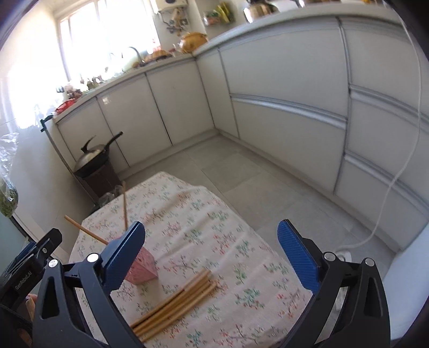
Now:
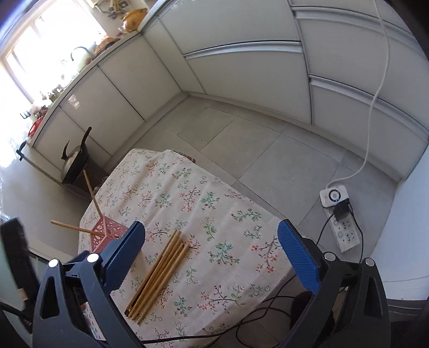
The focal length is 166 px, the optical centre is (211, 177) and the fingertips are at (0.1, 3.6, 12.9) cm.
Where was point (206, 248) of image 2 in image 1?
[234, 291]
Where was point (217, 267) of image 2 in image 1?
[242, 309]
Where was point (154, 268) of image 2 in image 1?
[171, 299]
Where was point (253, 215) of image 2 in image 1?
[283, 269]
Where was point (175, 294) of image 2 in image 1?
[191, 327]
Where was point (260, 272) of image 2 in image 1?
[282, 317]
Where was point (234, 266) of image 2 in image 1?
[258, 310]
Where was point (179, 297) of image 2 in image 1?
[195, 330]
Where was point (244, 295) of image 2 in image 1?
[264, 335]
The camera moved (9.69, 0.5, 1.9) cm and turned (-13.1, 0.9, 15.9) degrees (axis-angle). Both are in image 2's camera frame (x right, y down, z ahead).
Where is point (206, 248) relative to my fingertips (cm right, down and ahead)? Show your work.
Match in image 1: (234, 291)
Lens distortion: too large to triangulate
Estimated depth ≈ 28.0 cm
Right of the camera ≈ -0.9 cm
Down from the camera ≈ 13.0 cm
Offset = (right, down, depth) - fingertips = (-0.9, 13.0, 28.0) - (0.1, 3.6, 12.9) = (-1.0, 9.4, 15.1) cm
Between the fingers? no
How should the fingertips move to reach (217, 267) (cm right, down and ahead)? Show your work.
Match in image 1: (242, 309)
Lens distortion: too large to triangulate
Estimated depth ≈ 25.0 cm
Right of the camera ≈ 1.0 cm
Down from the camera ≈ 15.3 cm
Offset = (right, down, depth) - fingertips = (1.0, 15.3, 25.0) - (0.1, 3.6, 12.9) = (0.9, 11.7, 12.1) cm
Between the fingers? no
